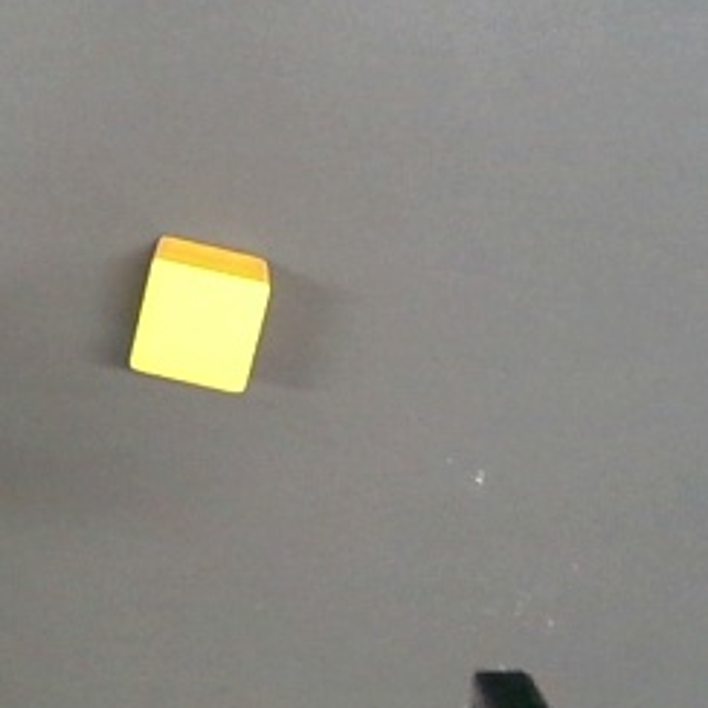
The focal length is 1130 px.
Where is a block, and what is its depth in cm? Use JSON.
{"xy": [201, 314], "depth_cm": 47.0}
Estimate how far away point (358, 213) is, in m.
0.510
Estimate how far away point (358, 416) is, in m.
0.536
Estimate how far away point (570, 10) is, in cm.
48.6
